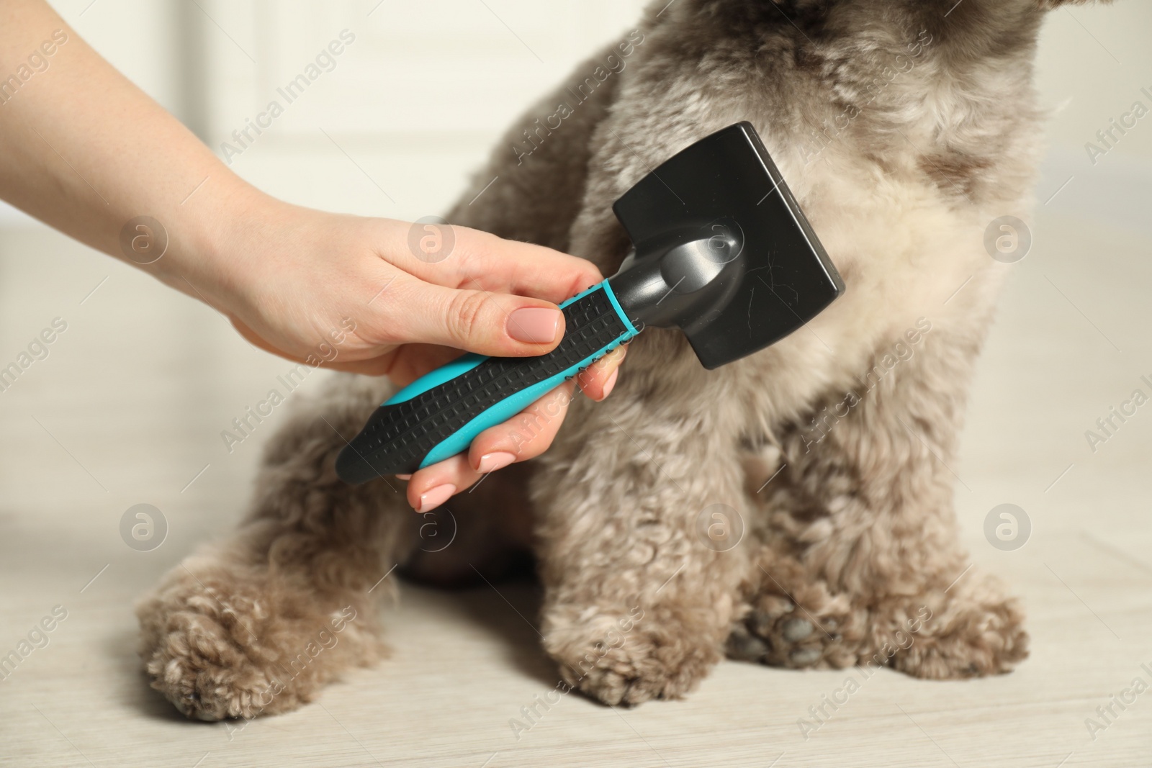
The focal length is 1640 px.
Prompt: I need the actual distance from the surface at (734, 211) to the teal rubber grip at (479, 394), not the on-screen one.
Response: 11 centimetres or so.

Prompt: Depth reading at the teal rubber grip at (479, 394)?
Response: Somewhere near 58 centimetres.

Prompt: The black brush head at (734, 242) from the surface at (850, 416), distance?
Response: My estimate is 12 centimetres.

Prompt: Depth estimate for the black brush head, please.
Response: About 58 centimetres.

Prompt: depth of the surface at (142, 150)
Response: Maybe 62 centimetres.

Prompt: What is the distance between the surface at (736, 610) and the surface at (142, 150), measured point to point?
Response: Just about 29 centimetres.

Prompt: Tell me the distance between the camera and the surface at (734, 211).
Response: 58 centimetres or so.

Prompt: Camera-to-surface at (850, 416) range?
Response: About 67 centimetres.

